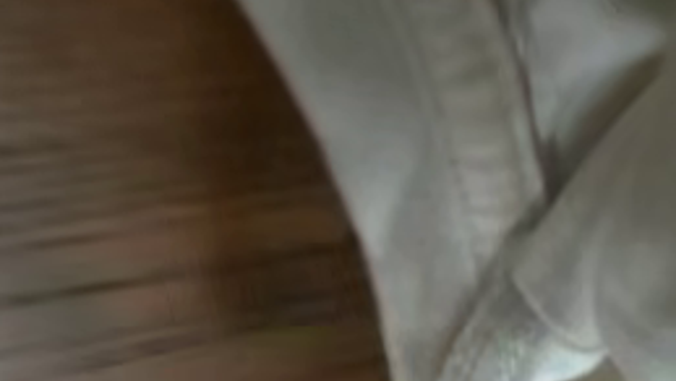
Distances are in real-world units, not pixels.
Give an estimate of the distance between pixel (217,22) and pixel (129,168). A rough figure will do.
2 cm
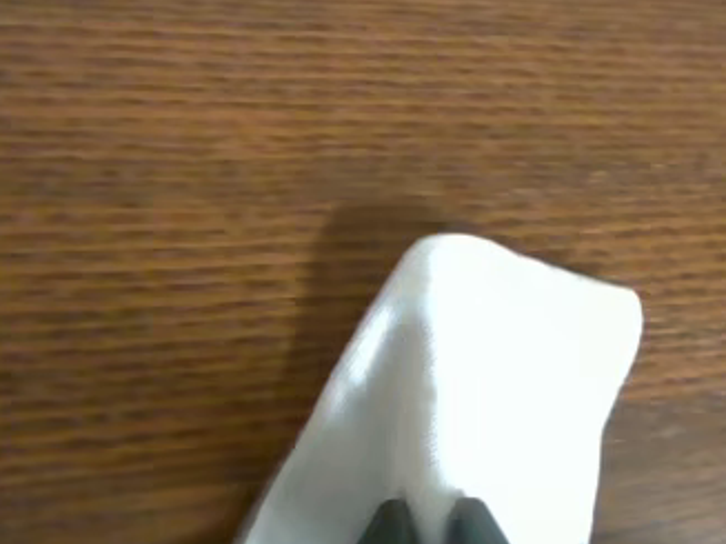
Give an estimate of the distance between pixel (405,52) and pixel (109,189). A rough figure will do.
5 cm
